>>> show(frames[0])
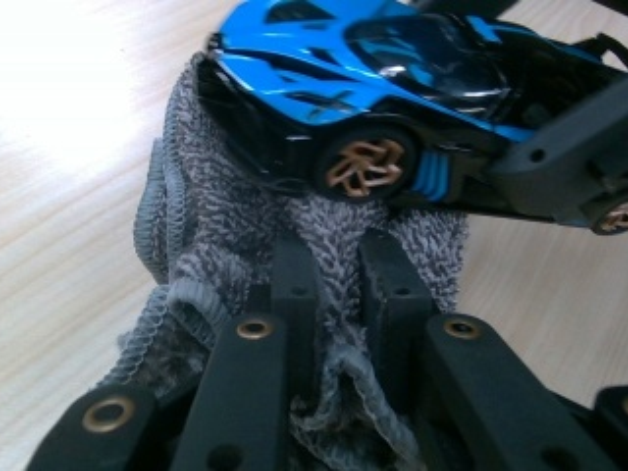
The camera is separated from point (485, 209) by 110 mm.
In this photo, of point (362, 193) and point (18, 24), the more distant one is point (18, 24).
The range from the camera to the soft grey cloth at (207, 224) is 93 mm.
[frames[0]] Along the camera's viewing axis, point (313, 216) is 91 mm out.
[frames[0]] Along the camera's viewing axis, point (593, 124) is 87 mm out.
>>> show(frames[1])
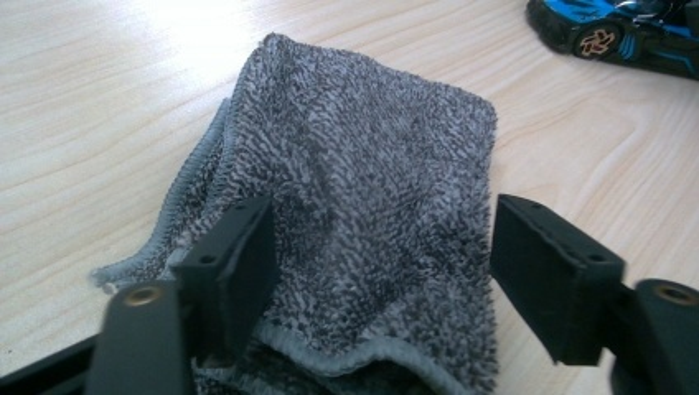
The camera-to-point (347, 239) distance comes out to 87 mm.
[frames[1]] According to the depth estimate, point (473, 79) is 189 mm from the camera.
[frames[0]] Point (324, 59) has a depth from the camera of 96 mm.
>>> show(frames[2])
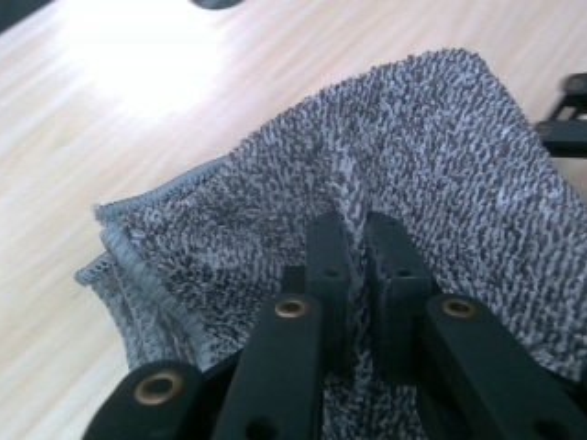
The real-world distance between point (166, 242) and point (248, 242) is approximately 31 mm.
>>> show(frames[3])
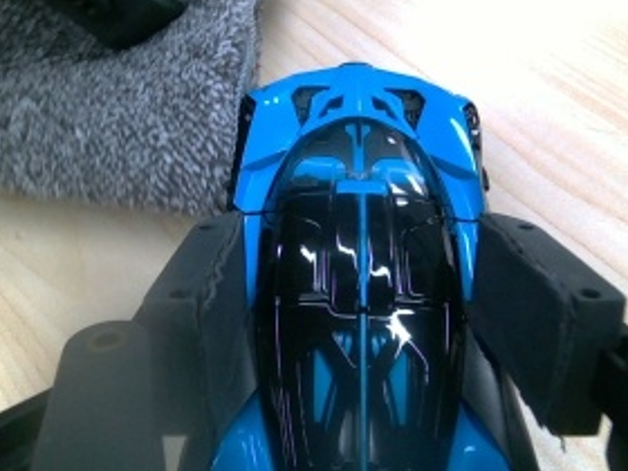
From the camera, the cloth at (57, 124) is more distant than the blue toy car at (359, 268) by 44 mm.
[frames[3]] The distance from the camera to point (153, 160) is 126 mm.
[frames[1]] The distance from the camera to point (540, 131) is 176 mm.
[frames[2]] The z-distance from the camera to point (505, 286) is 94 mm.
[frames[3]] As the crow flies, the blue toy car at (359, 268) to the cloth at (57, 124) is 95 mm.
